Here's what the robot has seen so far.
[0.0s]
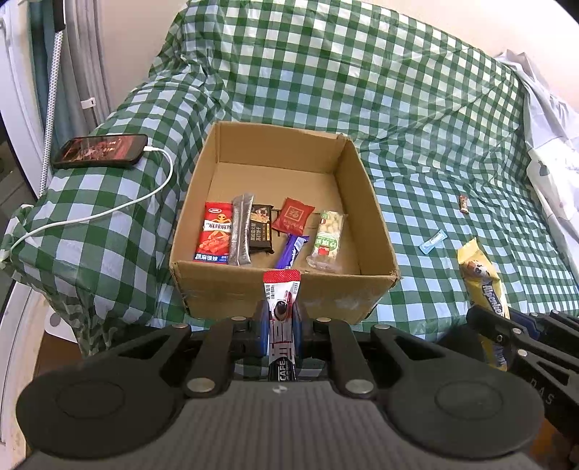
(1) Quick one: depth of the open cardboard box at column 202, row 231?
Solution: about 41.9 centimeters
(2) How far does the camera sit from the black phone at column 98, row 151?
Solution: about 32.4 centimeters
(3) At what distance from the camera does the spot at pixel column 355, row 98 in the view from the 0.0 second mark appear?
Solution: about 66.6 centimeters
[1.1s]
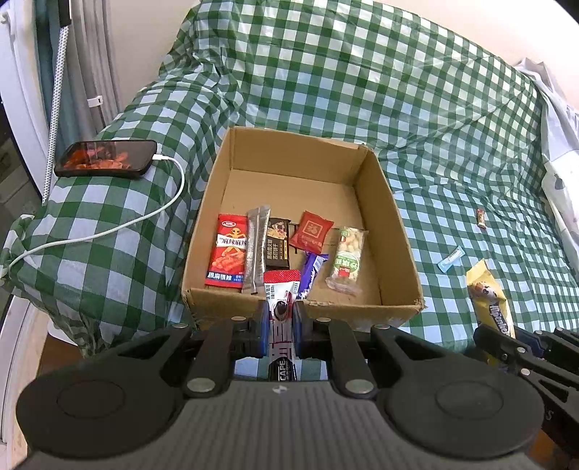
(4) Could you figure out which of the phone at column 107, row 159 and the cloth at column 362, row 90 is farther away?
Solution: the cloth
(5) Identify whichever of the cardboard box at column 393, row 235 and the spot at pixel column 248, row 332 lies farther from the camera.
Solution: the cardboard box at column 393, row 235
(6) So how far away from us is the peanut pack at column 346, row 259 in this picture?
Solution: about 39.8 centimeters
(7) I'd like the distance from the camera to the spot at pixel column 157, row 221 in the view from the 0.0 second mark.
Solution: about 39.5 centimeters
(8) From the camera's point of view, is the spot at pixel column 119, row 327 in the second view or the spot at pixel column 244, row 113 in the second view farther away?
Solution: the spot at pixel column 244, row 113 in the second view
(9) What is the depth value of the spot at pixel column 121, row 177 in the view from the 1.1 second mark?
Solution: about 30.5 centimeters
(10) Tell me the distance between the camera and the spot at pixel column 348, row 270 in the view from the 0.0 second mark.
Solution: about 41.9 centimeters
